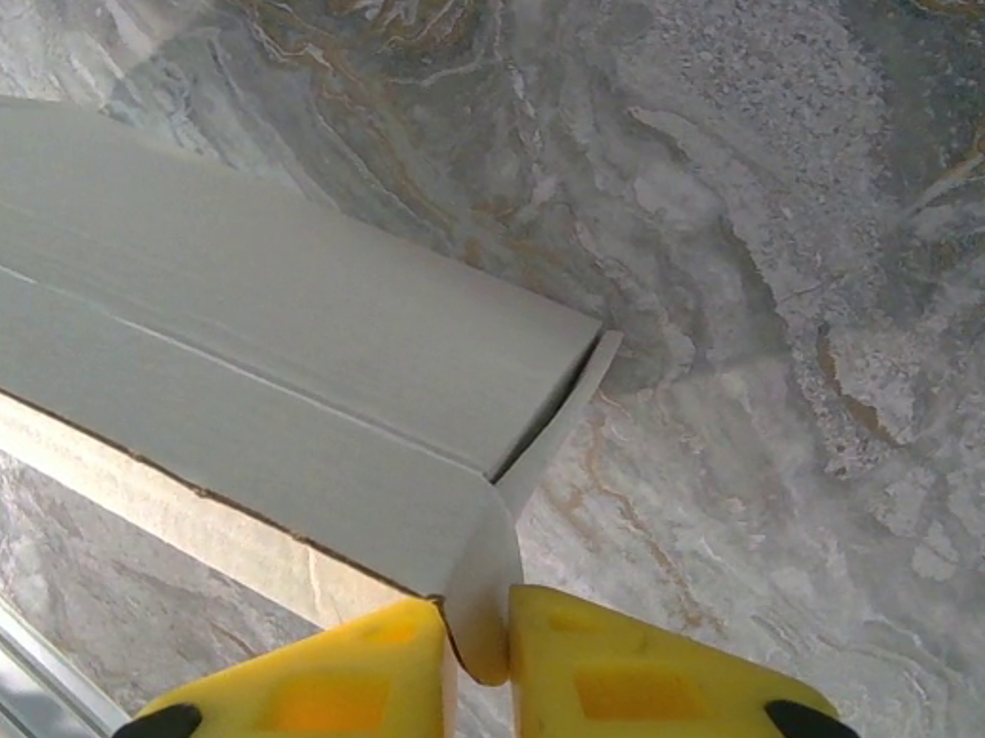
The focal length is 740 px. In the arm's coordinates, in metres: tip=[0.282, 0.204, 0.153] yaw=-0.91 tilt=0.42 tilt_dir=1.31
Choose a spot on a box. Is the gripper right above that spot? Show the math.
Box: pixel (228, 353)
Going straight down, the gripper lands at: (483, 624)
Error right in the picture: about -0.044 m
Error up in the picture: about 0.033 m
Picture right, in the arm's axes = (cos(yaw), sin(yaw)) = (cos(-0.91), sin(-0.91)) = (0.614, -0.790)
Picture up, in the arm's axes = (-sin(yaw), cos(yaw)) = (0.790, 0.614)
Move = error right * picture right + error up * picture up = -0.044 * (0.614, -0.790) + 0.033 * (0.790, 0.614) = (-0.001, 0.055) m
New position = tip + move = (0.282, 0.204) + (-0.001, 0.055) = (0.281, 0.259) m
Distance to move = sqrt((-0.001)^2 + 0.055^2) = 0.055 m
Lined up (within 0.02 m)? 0.055 >= 0.02, so no
